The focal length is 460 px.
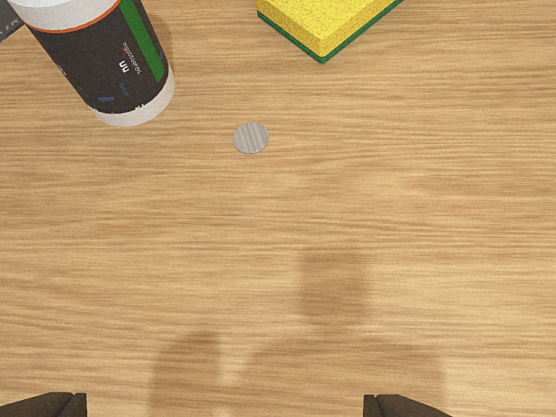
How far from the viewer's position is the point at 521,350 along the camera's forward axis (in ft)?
0.775

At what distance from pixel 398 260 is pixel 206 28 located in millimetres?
224

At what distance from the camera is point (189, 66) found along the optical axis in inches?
13.26

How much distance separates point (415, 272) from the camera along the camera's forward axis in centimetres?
25.8

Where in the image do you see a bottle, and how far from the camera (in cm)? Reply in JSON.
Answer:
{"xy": [104, 55], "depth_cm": 26.1}

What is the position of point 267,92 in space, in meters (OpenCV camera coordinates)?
(-0.007, -0.081, 0.320)

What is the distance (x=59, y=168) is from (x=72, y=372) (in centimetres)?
13.4

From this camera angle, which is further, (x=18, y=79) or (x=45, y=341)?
(x=18, y=79)

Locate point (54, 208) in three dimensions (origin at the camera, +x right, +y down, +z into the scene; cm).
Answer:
(-14.4, 0.0, 29.8)

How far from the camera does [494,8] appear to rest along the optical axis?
1.087ft

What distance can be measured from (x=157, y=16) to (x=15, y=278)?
21.9 cm

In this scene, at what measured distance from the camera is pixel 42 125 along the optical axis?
0.328m

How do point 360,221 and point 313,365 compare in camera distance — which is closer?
point 313,365

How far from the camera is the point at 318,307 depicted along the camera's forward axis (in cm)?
25.5

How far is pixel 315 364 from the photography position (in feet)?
0.799

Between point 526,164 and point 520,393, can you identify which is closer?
point 520,393

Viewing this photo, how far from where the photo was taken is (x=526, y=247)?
0.258 m

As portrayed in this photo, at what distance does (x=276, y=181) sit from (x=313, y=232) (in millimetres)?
41

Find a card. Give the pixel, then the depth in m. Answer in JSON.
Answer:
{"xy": [8, 20], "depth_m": 0.375}

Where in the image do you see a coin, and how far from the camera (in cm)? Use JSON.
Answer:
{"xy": [250, 138], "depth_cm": 30.3}
